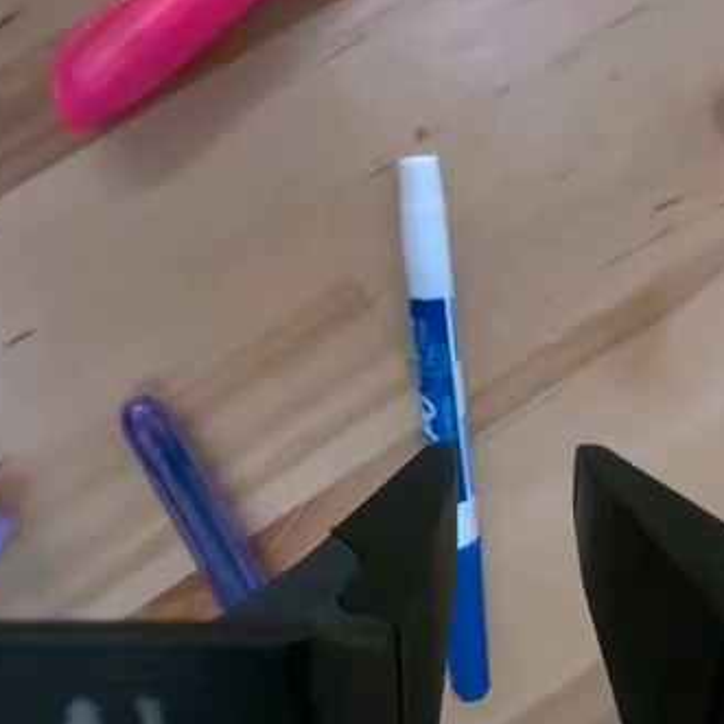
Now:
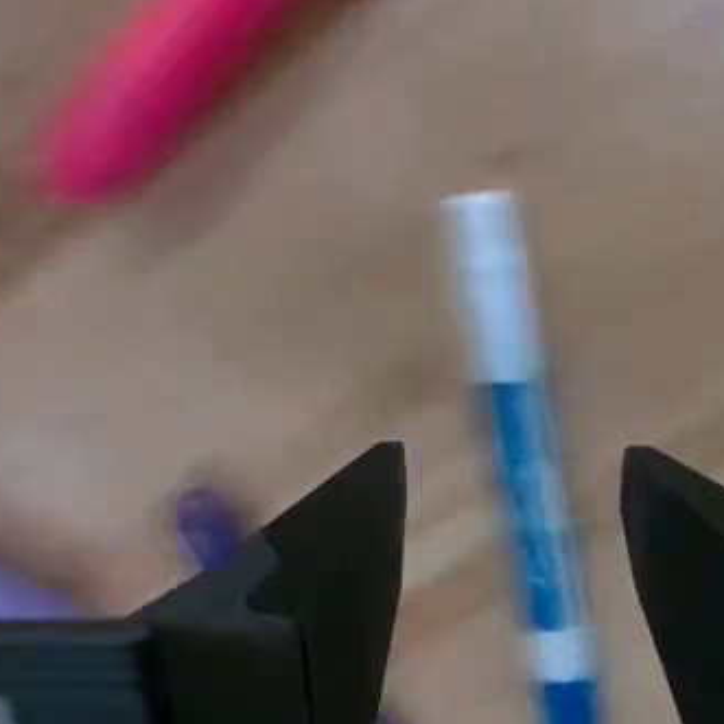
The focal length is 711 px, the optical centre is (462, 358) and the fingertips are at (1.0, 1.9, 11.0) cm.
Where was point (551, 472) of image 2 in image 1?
[459, 373]
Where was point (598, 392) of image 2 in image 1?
[489, 312]
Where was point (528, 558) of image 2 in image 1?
[440, 441]
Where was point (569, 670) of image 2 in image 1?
[466, 540]
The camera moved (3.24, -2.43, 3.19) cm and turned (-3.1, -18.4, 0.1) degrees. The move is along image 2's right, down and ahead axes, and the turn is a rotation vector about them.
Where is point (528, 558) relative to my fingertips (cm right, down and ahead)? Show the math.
Same point in image 1: (440, 441)
Lens distortion: small
Corrected for the turn = (440, 441) rotated by (3.1, 18.4, -0.1) degrees = (674, 404)
Shift in y = 404 - 558 = -154 px
Pixels from centre = 404 - 358 = 46 px
Depth = (focal length · move down - pixels from centre · move ahead) / shift = (711 · (-2.43) - 46 · 3.19) / (-154) = (-1727.73 - 146.74) / (-154) = -1874.47 / (-154) = 12.2 cm
Right of the camera = (x - centre x) · depth / focal length = (528 - 462) · 12.2 / 711 = 1.1 cm
Down from the camera = (y - centre y) · depth / focal length = (558 - 358) · 12.2 / 711 = 3.4 cm
From the fingertips = (right, down, depth) - fingertips = (1.1, 3.4, 12.2) - (1.0, 1.9, 11.0) = (0.1, 1.5, 1.2) cm
Is that point where the fingertips would close? no
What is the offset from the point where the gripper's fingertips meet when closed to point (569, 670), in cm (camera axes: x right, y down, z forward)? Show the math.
Same point in image 1: (466, 540)
Lens distortion: small
Corrected for the turn = (466, 540) rotated by (3.1, 18.4, -0.1) degrees = (702, 508)
Shift in y = 508 - 670 = -162 px
Pixels from centre = 508 - 358 = 150 px
Depth = (focal length · move down - pixels from centre · move ahead) / shift = (711 · (-2.43) - 150 · 3.19) / (-162) = (-1727.73 - 478.5) / (-162) = -2206.23 / (-162) = 13.6 cm
Right of the camera = (x - centre x) · depth / focal length = (569 - 462) · 13.6 / 711 = 2.0 cm
Down from the camera = (y - centre y) · depth / focal length = (670 - 358) · 13.6 / 711 = 6.0 cm
From the fingertips = (right, down, depth) - fingertips = (2.0, 6.0, 13.6) - (1.0, 1.9, 11.0) = (1.0, 4.1, 2.6) cm
Is that point where the fingertips would close? no
